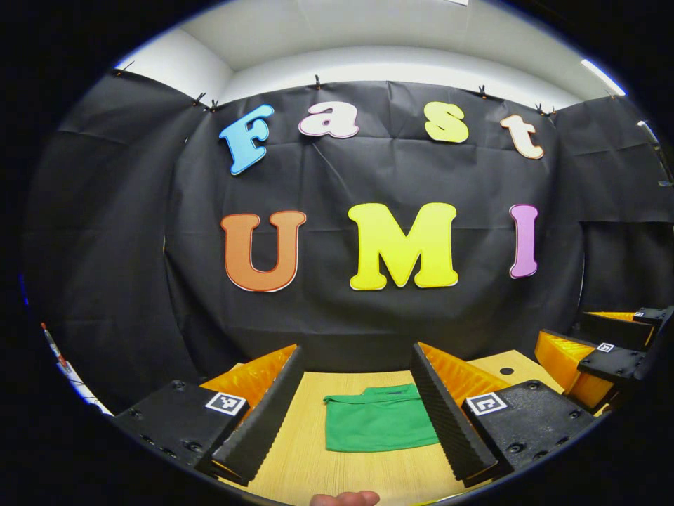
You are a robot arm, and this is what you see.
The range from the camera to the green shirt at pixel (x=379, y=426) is 377 millimeters.
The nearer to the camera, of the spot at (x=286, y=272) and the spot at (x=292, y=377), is the spot at (x=292, y=377).
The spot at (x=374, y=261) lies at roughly 655 millimeters from the camera.
